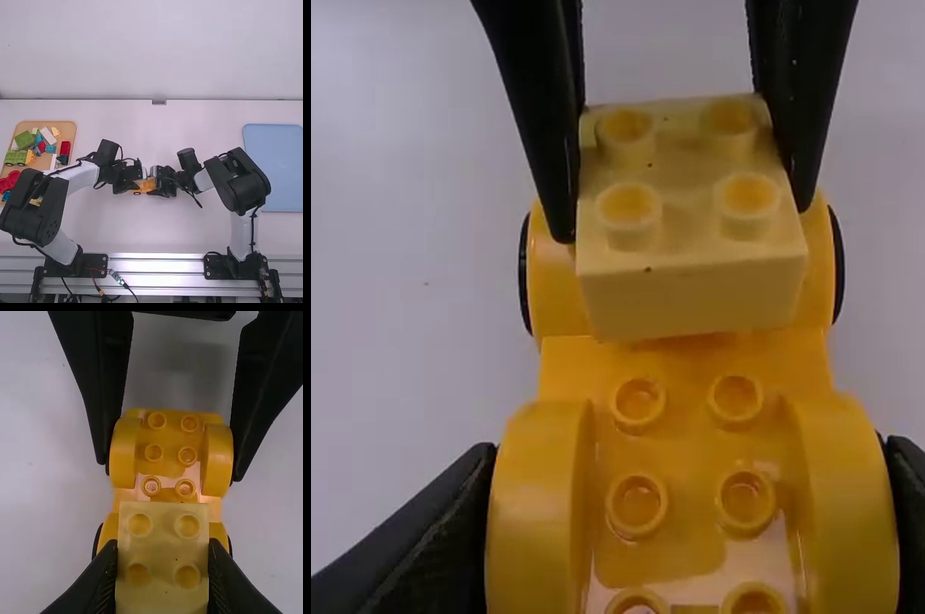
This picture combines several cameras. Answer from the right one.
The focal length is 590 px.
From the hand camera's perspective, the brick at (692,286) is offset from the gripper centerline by 3.3 centimeters up.
